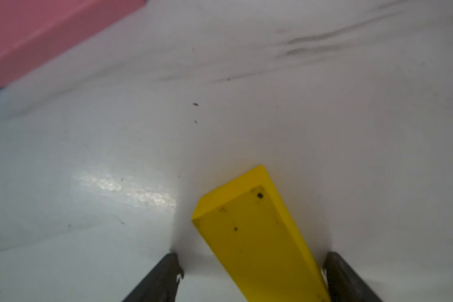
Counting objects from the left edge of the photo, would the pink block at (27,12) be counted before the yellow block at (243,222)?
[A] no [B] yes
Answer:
[B] yes
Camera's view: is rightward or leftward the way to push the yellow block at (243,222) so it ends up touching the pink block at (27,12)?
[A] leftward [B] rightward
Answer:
[A] leftward
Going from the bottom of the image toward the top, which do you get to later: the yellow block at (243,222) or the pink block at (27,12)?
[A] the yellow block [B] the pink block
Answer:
[B] the pink block
